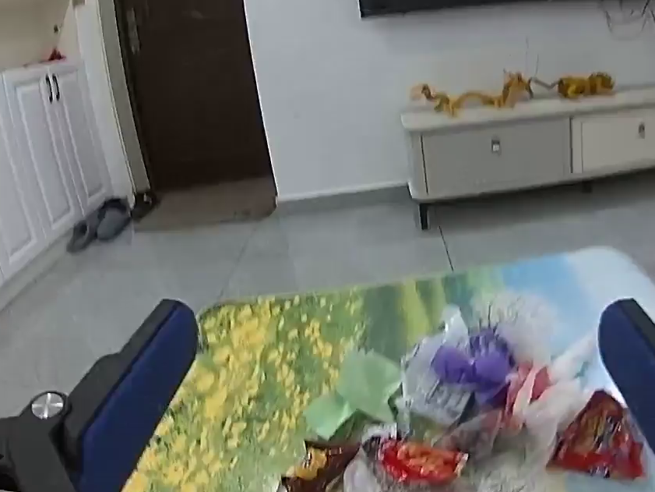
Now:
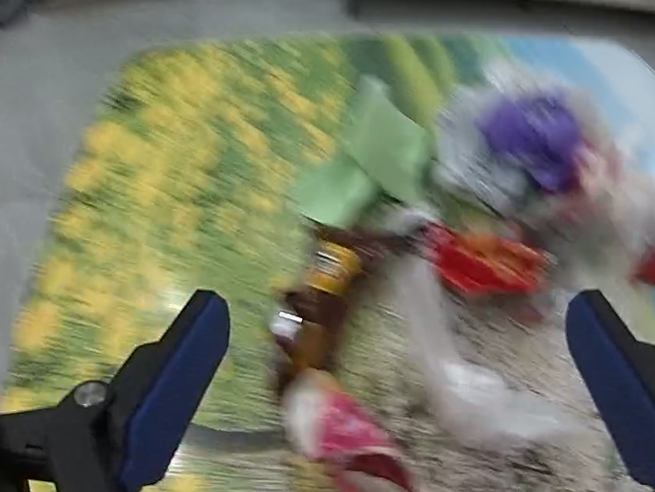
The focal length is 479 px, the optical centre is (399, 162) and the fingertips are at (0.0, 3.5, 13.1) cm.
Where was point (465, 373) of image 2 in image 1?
out of view
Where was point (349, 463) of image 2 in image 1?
out of view
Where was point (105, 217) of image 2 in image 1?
[180, 424]
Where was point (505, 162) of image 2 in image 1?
[452, 388]
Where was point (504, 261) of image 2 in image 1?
[429, 460]
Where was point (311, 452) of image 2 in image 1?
out of view
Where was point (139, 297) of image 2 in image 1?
[201, 475]
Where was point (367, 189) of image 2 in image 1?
[353, 414]
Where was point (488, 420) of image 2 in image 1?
out of view
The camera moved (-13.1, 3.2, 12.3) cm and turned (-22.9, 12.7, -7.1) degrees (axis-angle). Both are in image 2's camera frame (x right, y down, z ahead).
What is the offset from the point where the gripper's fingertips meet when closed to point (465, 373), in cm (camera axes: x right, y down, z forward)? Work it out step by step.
Same point in image 1: out of view, so can't triangulate
Depth by eye ≈ 22.4 cm
Right of the camera ≈ 3.4 cm
Down from the camera ≈ 10.7 cm
Offset = (right, down, depth) − fingertips = (3.4, 10.7, 22.4) − (0.0, 3.5, 13.1) = (3.4, 7.2, 9.3) cm
Would closing now pinch that exact spot? no
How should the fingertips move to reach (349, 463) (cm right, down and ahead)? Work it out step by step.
Same point in image 1: out of view, so can't triangulate
Depth by eye ≈ 16.0 cm
Right of the camera ≈ -2.0 cm
Down from the camera ≈ 11.7 cm
Offset = (right, down, depth) − fingertips = (-2.0, 11.7, 16.0) − (0.0, 3.5, 13.1) = (-2.0, 8.2, 2.9) cm
Would closing now pinch that exact spot? no
